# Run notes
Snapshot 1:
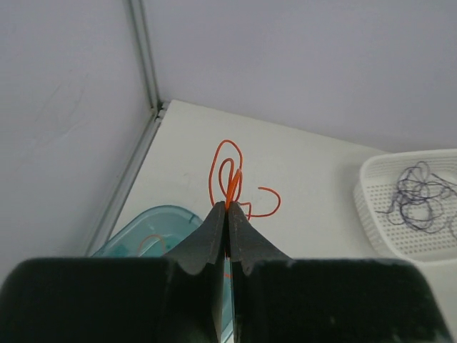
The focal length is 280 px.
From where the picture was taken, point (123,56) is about fifty-eight centimetres away.
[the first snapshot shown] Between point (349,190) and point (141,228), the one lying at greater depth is point (349,190).
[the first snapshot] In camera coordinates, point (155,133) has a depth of seventy-three centimetres.
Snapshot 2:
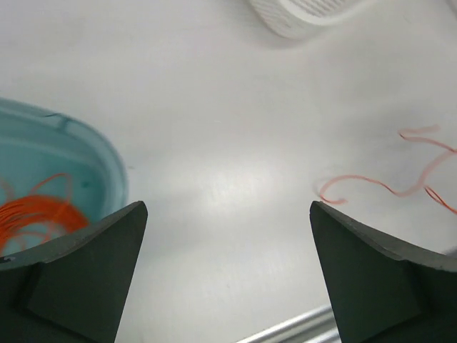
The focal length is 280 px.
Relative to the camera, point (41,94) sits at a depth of thirty-six centimetres.
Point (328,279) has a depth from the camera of twelve centimetres.
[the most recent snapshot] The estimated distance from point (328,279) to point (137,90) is thirty-five centimetres.
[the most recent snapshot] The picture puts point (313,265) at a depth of forty-two centimetres.
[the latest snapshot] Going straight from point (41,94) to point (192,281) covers thirty-two centimetres.
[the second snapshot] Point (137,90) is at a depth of thirty-nine centimetres.
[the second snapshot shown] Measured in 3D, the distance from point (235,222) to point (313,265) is fourteen centimetres.
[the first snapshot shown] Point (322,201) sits sixty-four centimetres from the camera.
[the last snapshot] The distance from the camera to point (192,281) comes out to thirty-nine centimetres.
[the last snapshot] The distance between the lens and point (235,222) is forty centimetres.
